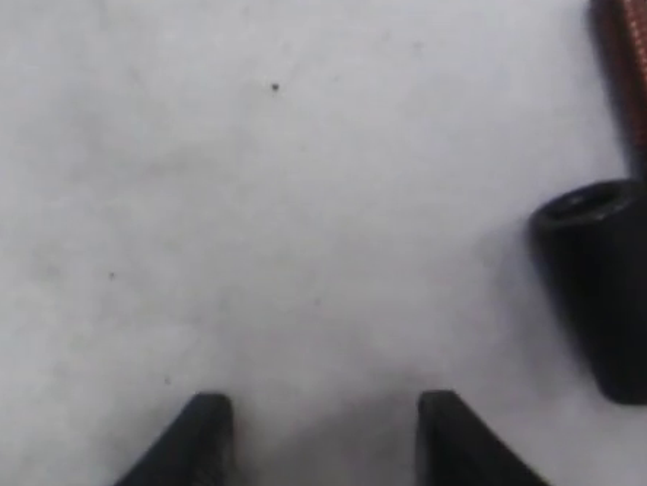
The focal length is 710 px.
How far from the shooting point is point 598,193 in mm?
117

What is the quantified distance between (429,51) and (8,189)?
0.229 ft

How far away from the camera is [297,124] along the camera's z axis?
0.115 meters

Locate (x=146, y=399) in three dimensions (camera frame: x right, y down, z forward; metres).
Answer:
(-0.030, 0.026, 0.119)

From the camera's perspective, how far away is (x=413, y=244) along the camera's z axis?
0.398 ft

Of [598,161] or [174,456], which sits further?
[598,161]

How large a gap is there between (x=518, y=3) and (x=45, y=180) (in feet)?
0.264

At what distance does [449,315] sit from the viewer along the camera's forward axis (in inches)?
4.90

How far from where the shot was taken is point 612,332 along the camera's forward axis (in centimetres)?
11.3

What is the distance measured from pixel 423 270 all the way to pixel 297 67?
0.040 meters

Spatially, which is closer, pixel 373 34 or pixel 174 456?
pixel 174 456

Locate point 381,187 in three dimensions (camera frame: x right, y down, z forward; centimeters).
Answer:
(1.0, -0.9, 11.9)

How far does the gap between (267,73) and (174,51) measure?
0.048ft

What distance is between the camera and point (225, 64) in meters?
0.112

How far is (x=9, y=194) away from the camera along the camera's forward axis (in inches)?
4.36

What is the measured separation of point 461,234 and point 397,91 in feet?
0.087

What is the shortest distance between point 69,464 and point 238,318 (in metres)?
0.037

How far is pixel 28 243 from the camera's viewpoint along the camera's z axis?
112 mm

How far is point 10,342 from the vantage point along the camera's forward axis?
0.376 feet

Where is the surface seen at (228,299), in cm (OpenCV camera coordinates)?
(-1.6, 0.9, 11.8)
